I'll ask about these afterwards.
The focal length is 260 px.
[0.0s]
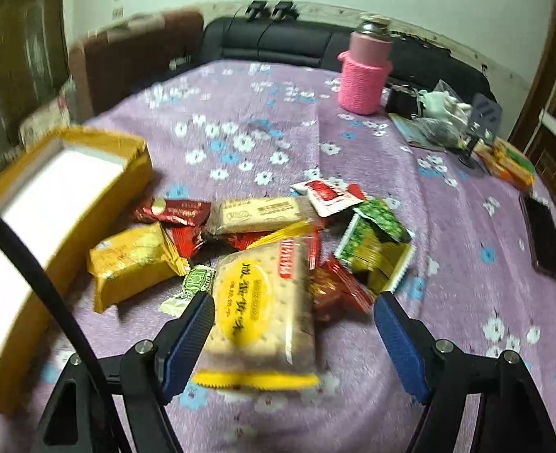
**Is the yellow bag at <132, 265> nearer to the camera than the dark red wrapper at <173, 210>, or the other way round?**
The yellow bag.

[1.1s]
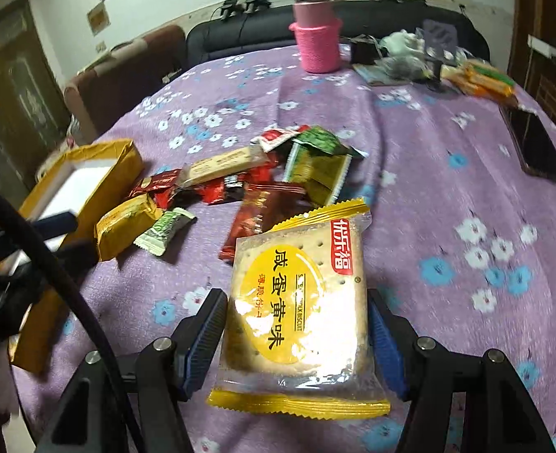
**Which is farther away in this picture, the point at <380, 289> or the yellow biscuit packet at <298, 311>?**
The point at <380, 289>.

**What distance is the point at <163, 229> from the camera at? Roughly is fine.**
20 cm.

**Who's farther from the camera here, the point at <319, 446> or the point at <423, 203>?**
The point at <423, 203>.

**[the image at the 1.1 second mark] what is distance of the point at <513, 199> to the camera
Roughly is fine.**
16 cm.

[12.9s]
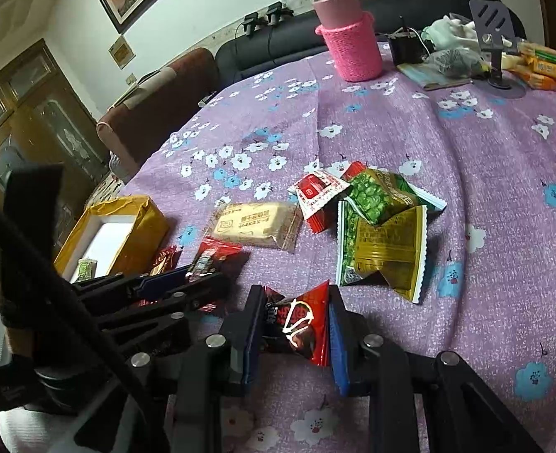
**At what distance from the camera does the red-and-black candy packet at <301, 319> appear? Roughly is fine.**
10 cm.

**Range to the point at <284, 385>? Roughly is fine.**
12 cm.

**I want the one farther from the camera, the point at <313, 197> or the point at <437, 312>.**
The point at <313, 197>.

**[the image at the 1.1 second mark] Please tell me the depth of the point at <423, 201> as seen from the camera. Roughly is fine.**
19 cm.

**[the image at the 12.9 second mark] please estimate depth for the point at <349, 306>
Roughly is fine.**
14 cm.

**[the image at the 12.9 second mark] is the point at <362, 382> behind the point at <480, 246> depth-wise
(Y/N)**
N.

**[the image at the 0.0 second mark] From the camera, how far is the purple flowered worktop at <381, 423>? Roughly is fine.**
12 cm.

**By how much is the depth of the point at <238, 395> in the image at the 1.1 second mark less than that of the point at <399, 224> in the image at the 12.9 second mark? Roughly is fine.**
4 cm.

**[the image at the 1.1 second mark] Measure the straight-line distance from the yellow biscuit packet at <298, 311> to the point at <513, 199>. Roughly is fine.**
23 cm.

